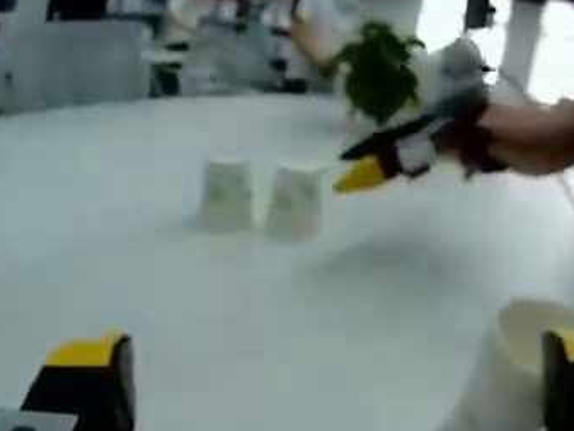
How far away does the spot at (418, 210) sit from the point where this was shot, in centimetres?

53.2cm

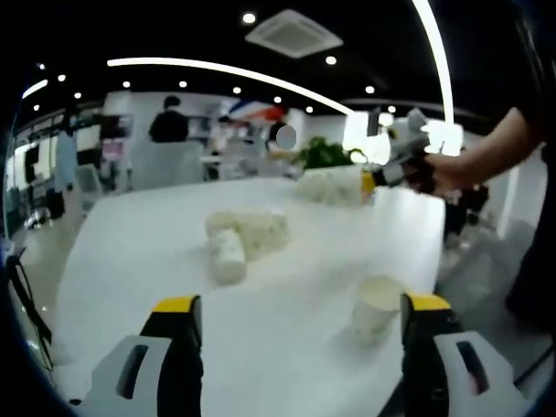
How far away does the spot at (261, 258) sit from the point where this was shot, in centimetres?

40.6cm

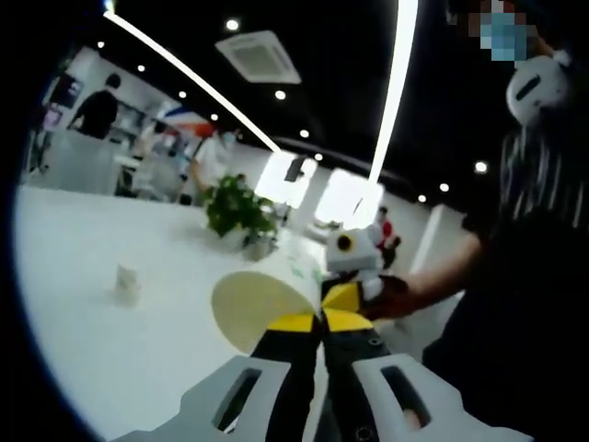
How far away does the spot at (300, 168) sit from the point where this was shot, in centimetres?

216.8cm

